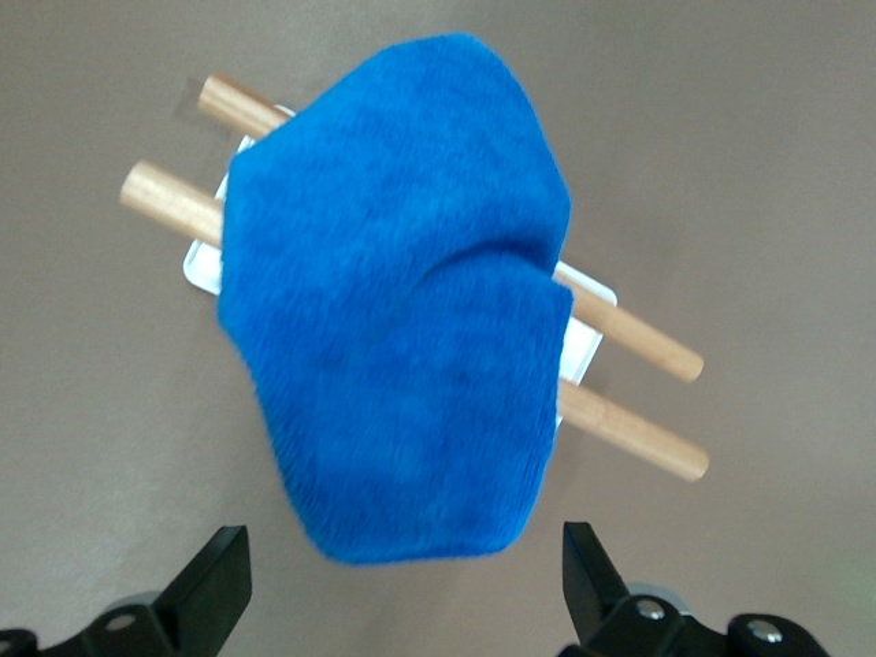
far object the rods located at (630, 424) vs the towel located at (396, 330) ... rods
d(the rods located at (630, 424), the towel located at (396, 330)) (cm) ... 12.3
